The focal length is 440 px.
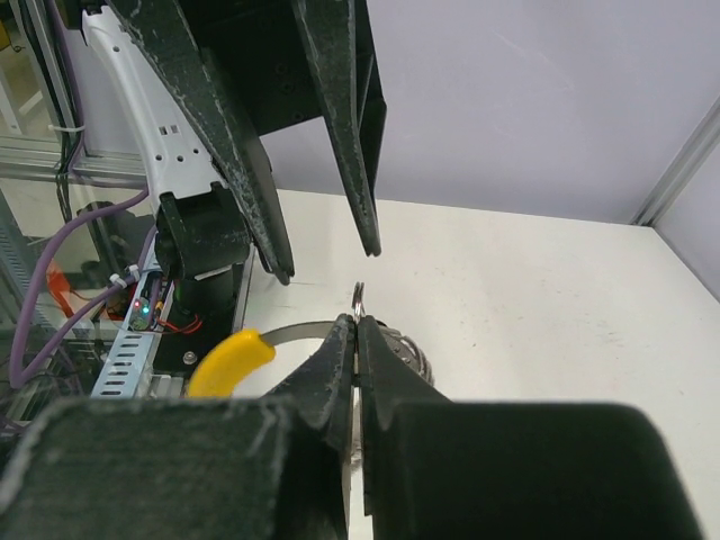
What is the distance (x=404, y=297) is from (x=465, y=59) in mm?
361

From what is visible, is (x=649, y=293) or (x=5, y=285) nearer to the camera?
(x=649, y=293)

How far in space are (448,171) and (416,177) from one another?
5.5 cm

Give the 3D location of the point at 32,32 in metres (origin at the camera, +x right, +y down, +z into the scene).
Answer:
(-0.414, -0.303, 0.546)

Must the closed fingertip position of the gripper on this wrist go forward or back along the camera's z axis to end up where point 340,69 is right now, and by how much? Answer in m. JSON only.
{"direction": "back", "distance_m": 0.021}

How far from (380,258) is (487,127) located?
295mm

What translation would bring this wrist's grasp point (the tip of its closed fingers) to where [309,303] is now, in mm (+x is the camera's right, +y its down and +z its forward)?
(-61, 19, 380)

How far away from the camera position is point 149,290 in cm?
51.2

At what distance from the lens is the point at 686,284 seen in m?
0.686

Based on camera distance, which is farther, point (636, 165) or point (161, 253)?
point (636, 165)

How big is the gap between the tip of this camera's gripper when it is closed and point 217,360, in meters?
0.059

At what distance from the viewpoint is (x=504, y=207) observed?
821mm

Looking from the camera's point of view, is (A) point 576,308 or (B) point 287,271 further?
(A) point 576,308

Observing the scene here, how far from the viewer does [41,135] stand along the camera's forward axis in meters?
0.670

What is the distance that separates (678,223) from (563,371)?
0.470 meters

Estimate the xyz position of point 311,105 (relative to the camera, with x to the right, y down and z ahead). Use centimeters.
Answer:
(-2.1, -7.0, 18.3)

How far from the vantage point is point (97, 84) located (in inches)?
24.28

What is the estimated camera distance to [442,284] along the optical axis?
0.594 metres

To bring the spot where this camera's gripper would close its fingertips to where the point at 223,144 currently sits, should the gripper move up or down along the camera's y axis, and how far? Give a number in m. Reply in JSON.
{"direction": "up", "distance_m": 0.057}

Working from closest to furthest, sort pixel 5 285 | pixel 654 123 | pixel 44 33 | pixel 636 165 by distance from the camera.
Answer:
pixel 44 33 → pixel 654 123 → pixel 636 165 → pixel 5 285

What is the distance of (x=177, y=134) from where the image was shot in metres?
0.403

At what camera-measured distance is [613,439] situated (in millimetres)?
32

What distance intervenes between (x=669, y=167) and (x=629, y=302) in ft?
1.053

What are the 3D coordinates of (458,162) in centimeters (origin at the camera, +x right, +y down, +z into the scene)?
(16.6, -18.9, 75.0)

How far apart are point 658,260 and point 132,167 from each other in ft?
2.824

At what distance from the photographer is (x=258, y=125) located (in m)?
0.183

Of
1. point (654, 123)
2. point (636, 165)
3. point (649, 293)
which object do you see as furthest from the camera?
point (636, 165)
